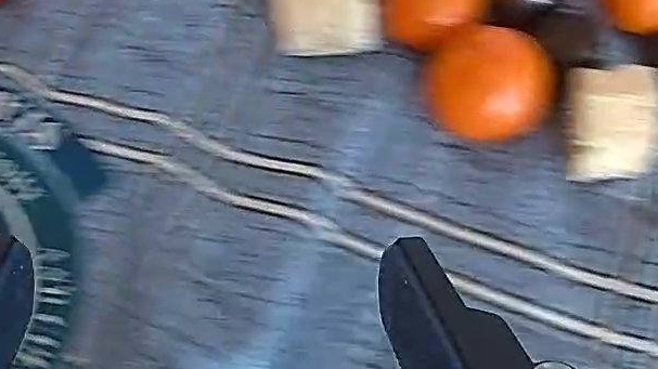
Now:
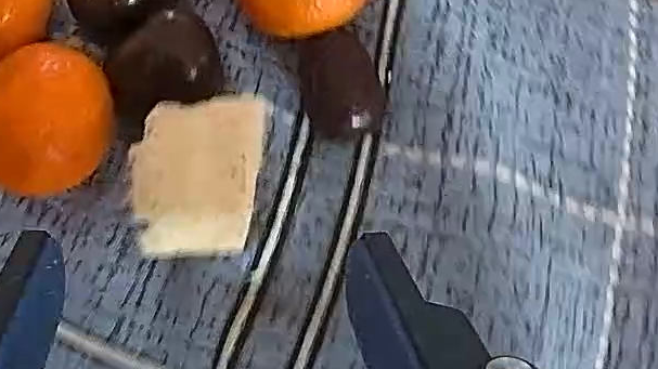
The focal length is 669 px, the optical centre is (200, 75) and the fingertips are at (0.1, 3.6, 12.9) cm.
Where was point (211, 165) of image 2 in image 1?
[628, 113]
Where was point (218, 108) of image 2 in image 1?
[624, 72]
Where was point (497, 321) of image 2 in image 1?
out of view
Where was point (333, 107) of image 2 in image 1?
out of view
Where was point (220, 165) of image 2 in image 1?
[634, 113]
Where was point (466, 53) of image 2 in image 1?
out of view
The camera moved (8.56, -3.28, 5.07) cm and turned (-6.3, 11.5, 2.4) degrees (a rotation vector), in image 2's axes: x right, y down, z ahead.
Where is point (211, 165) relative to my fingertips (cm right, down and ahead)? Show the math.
Same point in image 1: (628, 113)
Lens distortion: too large to triangulate
Depth ≈ 13.0 cm
Right of the camera = (x − centre x) × depth / focal length = (211 − 200) × 13.0 / 669 = 0.2 cm
Down from the camera = (y − centre y) × depth / focal length = (165 − 75) × 13.0 / 669 = 1.7 cm
From the fingertips = (right, down, depth) − fingertips = (0.2, 1.7, 13.0) − (0.1, 3.6, 12.9) = (0.1, -1.9, 0.1) cm
If I closed now, would that point be between the fingertips? no
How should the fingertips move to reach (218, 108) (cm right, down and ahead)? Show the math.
Same point in image 1: (624, 72)
Lens distortion: too large to triangulate
Depth ≈ 13.9 cm
Right of the camera = (x − centre x) × depth / focal length = (218 − 200) × 13.9 / 669 = 0.4 cm
Down from the camera = (y − centre y) × depth / focal length = (108 − 75) × 13.9 / 669 = 0.7 cm
From the fingertips = (right, down, depth) − fingertips = (0.4, 0.7, 13.9) − (0.1, 3.6, 12.9) = (0.3, -2.9, 1.0) cm
If I closed now, would that point be between the fingertips? no
